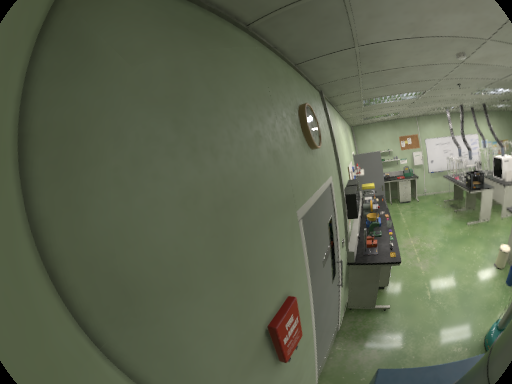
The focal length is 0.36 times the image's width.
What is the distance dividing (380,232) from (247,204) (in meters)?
2.653

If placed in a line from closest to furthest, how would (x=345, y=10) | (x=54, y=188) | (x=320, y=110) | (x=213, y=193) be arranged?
1. (x=54, y=188)
2. (x=213, y=193)
3. (x=345, y=10)
4. (x=320, y=110)

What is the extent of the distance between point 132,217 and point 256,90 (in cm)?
59.5

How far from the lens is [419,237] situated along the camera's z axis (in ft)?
9.720

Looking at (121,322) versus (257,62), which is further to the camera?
(257,62)

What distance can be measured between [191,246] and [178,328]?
18.2cm

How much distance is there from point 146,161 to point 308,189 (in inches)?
32.05

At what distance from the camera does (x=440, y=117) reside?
380.7 centimetres

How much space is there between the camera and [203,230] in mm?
379

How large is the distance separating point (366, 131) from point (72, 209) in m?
7.280

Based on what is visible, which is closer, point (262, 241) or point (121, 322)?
point (121, 322)

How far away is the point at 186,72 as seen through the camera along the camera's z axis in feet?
1.190

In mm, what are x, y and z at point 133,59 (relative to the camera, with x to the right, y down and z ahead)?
(-248, -268, 247)

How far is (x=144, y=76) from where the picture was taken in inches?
10.77

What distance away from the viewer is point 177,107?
344 mm

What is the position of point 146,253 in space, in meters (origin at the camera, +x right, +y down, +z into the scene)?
(-0.188, 0.105, 0.267)

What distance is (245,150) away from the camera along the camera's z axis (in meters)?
0.530

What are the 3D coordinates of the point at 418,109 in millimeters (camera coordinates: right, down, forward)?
(4203, -2134, 3123)

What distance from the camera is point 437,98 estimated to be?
6.352 feet

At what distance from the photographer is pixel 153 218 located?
0.946 feet

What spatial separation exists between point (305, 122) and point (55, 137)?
103.1 centimetres

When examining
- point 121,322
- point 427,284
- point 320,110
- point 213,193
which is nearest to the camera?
point 121,322

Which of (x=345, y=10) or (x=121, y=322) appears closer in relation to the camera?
(x=121, y=322)
